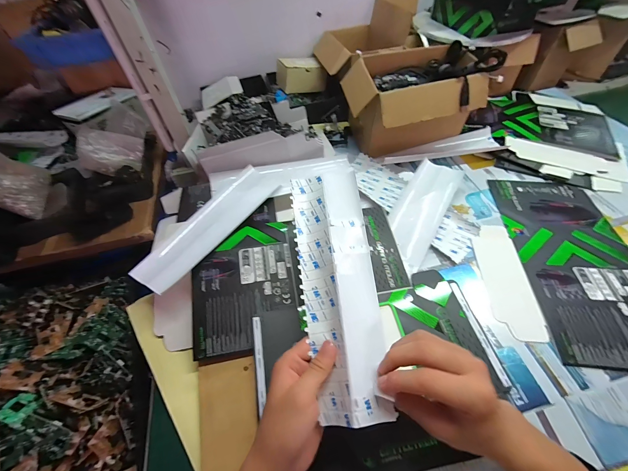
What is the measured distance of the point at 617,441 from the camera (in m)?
0.317

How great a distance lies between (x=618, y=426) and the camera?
12.76 inches

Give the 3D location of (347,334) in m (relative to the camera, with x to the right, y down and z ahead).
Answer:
(0.034, 0.100, 0.274)

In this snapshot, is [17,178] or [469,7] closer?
[17,178]

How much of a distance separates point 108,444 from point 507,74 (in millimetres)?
1176

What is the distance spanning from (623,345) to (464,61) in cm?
58.0

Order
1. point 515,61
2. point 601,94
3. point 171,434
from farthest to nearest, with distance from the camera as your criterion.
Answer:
point 601,94
point 515,61
point 171,434

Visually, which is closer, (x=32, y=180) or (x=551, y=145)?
(x=32, y=180)

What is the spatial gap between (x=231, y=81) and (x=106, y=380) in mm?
747

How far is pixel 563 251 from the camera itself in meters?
0.461

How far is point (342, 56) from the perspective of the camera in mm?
652

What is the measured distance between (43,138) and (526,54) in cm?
126.6

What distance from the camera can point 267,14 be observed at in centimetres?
72.8

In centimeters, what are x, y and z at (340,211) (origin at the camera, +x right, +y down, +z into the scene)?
(3.3, -2.9, 34.5)

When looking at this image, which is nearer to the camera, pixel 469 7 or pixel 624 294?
pixel 624 294

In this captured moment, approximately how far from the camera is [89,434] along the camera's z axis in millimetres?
420

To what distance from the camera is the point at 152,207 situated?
0.593 meters

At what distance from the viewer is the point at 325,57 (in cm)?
70.7

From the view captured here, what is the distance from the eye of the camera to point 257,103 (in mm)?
627

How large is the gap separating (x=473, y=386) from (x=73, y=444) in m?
0.571

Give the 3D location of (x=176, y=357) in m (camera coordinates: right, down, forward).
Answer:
(-0.203, 0.180, 0.400)

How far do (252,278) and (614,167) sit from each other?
0.785 metres

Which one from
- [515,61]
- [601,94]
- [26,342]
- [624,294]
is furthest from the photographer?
[601,94]
